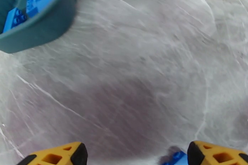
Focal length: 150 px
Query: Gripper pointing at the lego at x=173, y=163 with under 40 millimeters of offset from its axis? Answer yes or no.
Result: no
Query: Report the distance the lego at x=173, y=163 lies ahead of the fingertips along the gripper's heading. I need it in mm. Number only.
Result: 15
